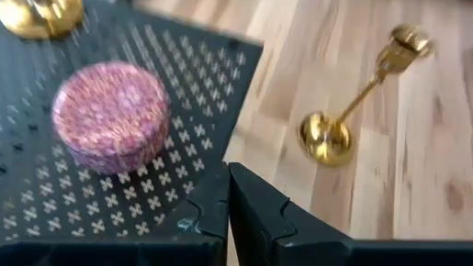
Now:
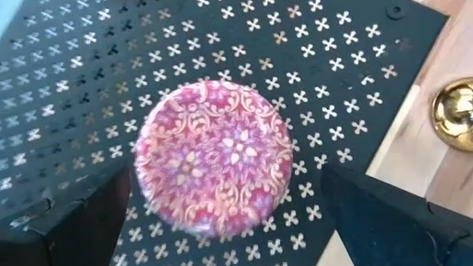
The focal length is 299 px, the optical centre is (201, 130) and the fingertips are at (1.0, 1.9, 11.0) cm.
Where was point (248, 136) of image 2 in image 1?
[135, 88]
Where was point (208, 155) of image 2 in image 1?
[108, 104]
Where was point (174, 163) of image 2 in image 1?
[82, 111]
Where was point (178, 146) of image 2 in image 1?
[86, 101]
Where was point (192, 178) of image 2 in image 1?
[95, 119]
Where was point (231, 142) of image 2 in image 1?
[123, 94]
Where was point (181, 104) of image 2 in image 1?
[88, 77]
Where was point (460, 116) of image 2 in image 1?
[317, 139]
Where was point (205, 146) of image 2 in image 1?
[105, 99]
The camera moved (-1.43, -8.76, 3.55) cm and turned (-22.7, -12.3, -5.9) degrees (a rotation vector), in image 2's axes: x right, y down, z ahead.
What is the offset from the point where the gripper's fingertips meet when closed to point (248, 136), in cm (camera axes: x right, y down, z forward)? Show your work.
In image 1: (135, 88)
Lens distortion: small
Without the rotation = (135, 88) rotated by (22.7, 12.3, 5.9) degrees = (208, -49)
Shift in y = -49 − 136 = -185 px
Pixels from centre = -49 − 130 = -179 px
Depth = (focal length × move down − pixels from centre × move ahead) / shift = (299 × (-8.76) − (-179) × 3.55) / (-185) = (-2619.24 − (-635.45)) / (-185) = -1983.79 / (-185) = 10.7 cm
Right of the camera = (x − centre x) × depth / focal length = (248 − 201) × 10.7 / 299 = 1.7 cm
Down from the camera = (y − centre y) × depth / focal length = (136 − 130) × 10.7 / 299 = 0.2 cm
From the fingertips = (right, down, depth) − fingertips = (1.7, 0.2, 10.7) − (1.0, 1.9, 11.0) = (0.7, -1.7, -0.3) cm
Between the fingers? maybe
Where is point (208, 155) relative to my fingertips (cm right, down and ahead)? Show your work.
In image 1: (108, 104)
Lens distortion: small
Without the rotation = (108, 104) rotated by (22.7, 12.3, 5.9) degrees = (178, -30)
Shift in y = -30 − 155 = -185 px
Pixels from centre = -30 − 130 = -160 px
Depth = (focal length × move down − pixels from centre × move ahead) / shift = (299 × (-8.76) − (-160) × 3.55) / (-185) = (-2619.24 − (-568)) / (-185) = -2051.24 / (-185) = 11.1 cm
Right of the camera = (x − centre x) × depth / focal length = (208 − 201) × 11.1 / 299 = 0.3 cm
Down from the camera = (y − centre y) × depth / focal length = (155 − 130) × 11.1 / 299 = 0.9 cm
From the fingertips = (right, down, depth) − fingertips = (0.3, 0.9, 11.1) − (1.0, 1.9, 11.0) = (-0.7, -1.0, 0.1) cm
Between the fingers? yes
